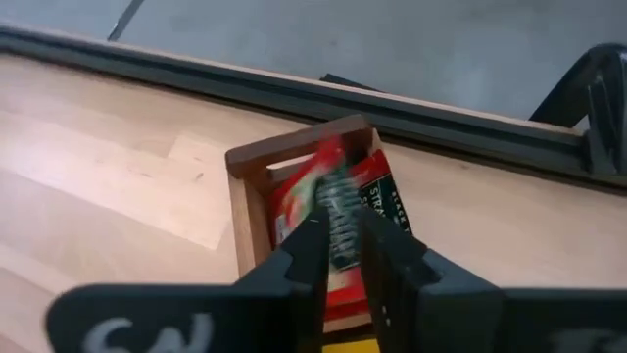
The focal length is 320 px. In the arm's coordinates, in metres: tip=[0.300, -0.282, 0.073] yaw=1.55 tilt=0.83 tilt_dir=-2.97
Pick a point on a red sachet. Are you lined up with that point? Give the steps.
Red sachet: at (336, 196)
Spot straight below the gripper: (350, 249)
Gap right in the picture ≈ -0.005 m
Gap up in the picture ≈ 0.024 m
Picture right, in the arm's axes = (cos(yaw), sin(yaw)) = (cos(1.55), sin(1.55)) = (0.021, 1.000)
Picture up, in the arm's axes = (-sin(yaw), cos(yaw)) = (-1.000, 0.021)
Move = gap right × picture right + gap up × picture up = -0.005 × (0.021, 1.000) + 0.024 × (-1.000, 0.021) = (-0.024, -0.004) m
New position = tip + move = (0.300, -0.282) + (-0.024, -0.004) = (0.276, -0.286) m
Distance to move = √((-0.024)² + (-0.004)²) = 0.024 m
Lined up (within 0.02 m)? 0.024 ≥ 0.02, so no
